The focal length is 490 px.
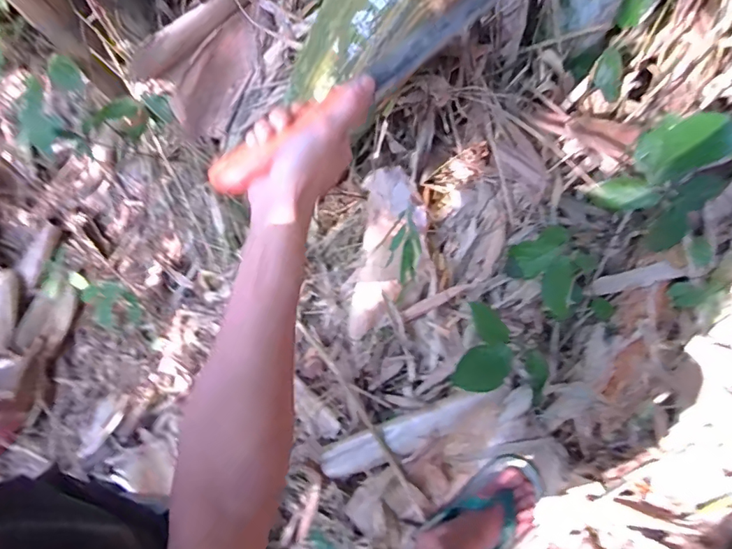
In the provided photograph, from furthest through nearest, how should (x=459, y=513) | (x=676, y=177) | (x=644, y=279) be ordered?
(x=459, y=513) → (x=644, y=279) → (x=676, y=177)

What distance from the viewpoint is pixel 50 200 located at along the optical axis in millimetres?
2242

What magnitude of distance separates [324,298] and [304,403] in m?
0.232

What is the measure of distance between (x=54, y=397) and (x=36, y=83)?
1.482 m

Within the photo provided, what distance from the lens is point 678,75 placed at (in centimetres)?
72.2

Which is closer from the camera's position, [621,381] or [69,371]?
[621,381]

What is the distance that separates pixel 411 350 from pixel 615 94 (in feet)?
1.781

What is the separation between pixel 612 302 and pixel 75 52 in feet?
3.950

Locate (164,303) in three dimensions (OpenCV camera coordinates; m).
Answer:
(-0.641, 0.092, 1.542)

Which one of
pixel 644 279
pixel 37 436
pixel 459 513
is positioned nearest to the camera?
pixel 644 279

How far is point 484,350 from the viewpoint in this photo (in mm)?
673

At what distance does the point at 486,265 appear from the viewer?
33.73 inches

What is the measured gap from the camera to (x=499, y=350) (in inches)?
25.95

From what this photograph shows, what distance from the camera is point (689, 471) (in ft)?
2.387

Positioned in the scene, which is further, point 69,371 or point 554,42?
point 69,371

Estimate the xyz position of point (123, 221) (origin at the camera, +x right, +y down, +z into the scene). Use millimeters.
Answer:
(-979, -216, 1957)

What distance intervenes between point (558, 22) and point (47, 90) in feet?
8.071

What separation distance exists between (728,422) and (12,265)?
2.664 m

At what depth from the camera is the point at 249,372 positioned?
37.8 cm

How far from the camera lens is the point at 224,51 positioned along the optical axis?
973 mm

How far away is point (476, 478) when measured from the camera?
86.4 cm

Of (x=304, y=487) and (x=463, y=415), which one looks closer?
(x=463, y=415)

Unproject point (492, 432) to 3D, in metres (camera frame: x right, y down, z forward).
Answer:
(0.223, 0.278, 0.857)
